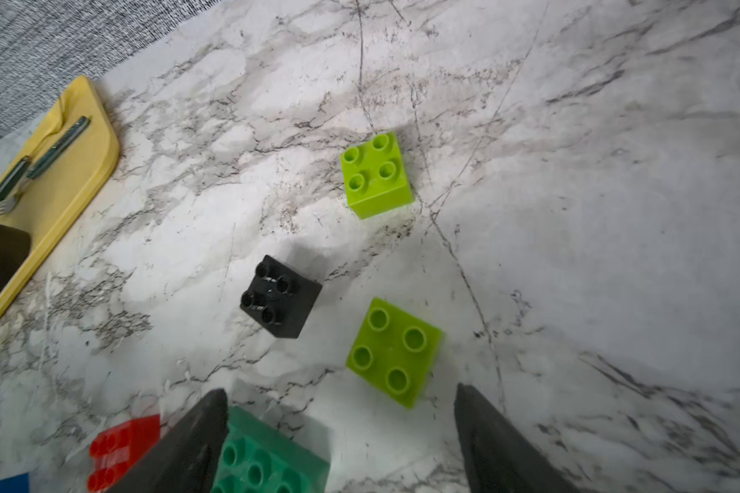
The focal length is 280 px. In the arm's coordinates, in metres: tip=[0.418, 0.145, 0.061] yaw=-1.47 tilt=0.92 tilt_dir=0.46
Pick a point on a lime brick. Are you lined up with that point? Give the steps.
Lime brick: pixel (396, 348)
Going straight down, the gripper lands at: (381, 396)
Gap right in the picture ~ 0.014 m
Gap up in the picture ~ 0.020 m
Picture right, in the arm's axes = (cos(yaw), sin(yaw)) = (cos(-1.47), sin(-1.47)) = (0.101, -0.995)
Picture up, in the arm's axes = (-sin(yaw), cos(yaw)) = (0.995, 0.101)
Move = gap right * picture right + gap up * picture up = 0.014 * (0.101, -0.995) + 0.020 * (0.995, 0.101) = (0.021, -0.012) m
Goal = tip + move = (0.418, 0.145) + (0.021, -0.012) = (0.439, 0.133) m
Distance to move = sqrt(0.021**2 + (-0.012)**2) = 0.024 m
Lined up (within 0.02 m)? 0.024 >= 0.02, so no
